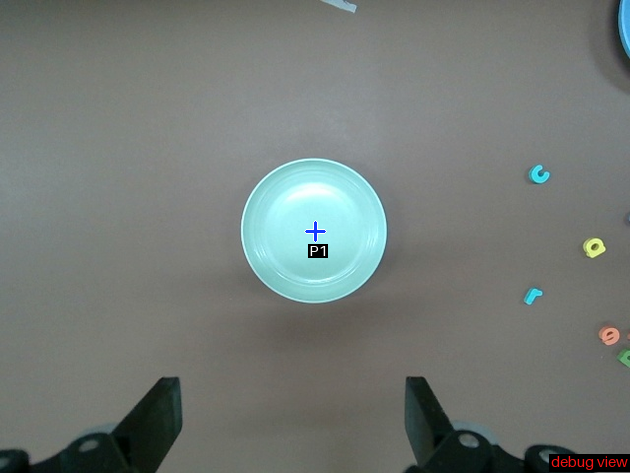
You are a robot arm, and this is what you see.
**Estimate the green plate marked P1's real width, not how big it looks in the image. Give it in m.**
0.199m.

